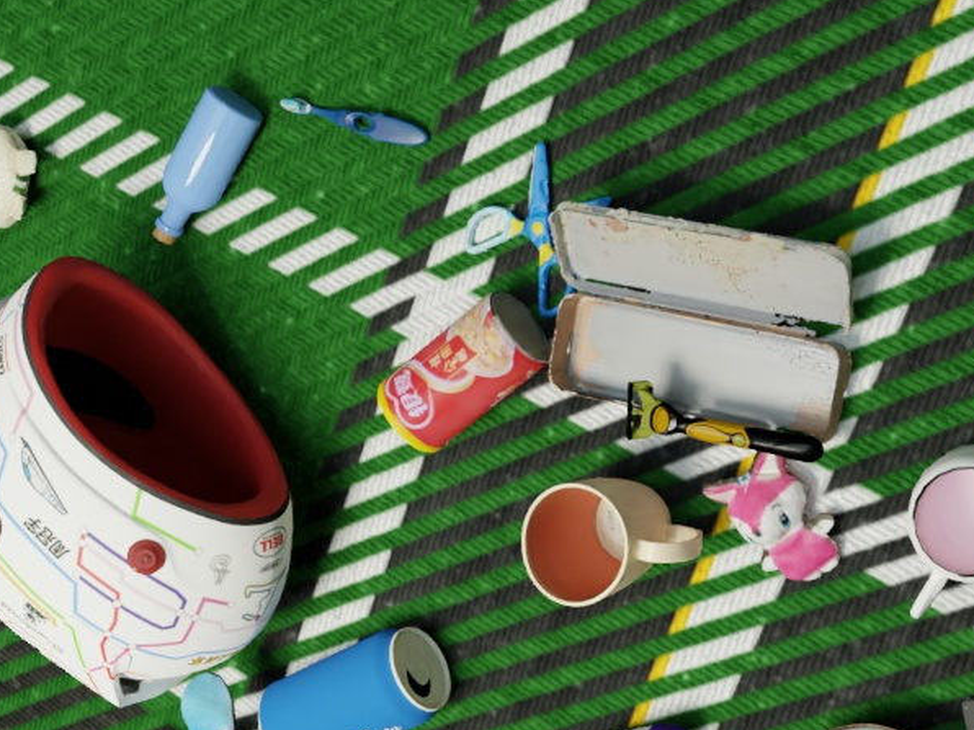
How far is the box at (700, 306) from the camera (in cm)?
103.4
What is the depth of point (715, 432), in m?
1.014
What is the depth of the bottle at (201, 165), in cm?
119.3
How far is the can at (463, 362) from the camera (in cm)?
111.1
